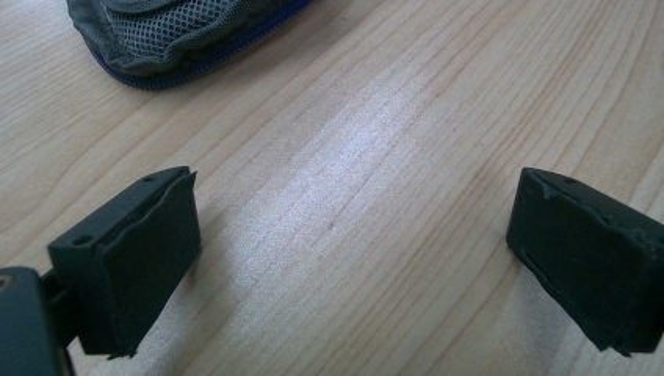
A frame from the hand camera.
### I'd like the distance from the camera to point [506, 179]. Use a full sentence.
Point [506, 179] is at a depth of 107 millimeters.

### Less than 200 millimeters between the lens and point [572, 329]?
Yes

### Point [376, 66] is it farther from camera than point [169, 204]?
Yes

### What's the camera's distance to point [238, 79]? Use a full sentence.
The distance between the camera and point [238, 79] comes out to 121 millimeters.

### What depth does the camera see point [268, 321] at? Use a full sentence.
In camera coordinates, point [268, 321] has a depth of 90 millimeters.

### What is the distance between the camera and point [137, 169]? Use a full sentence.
The distance from the camera to point [137, 169] is 107 millimeters.

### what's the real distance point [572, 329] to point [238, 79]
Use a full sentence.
The distance separating point [572, 329] and point [238, 79] is roughly 128 millimeters.

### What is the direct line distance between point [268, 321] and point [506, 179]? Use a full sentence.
Point [268, 321] and point [506, 179] are 84 millimeters apart.

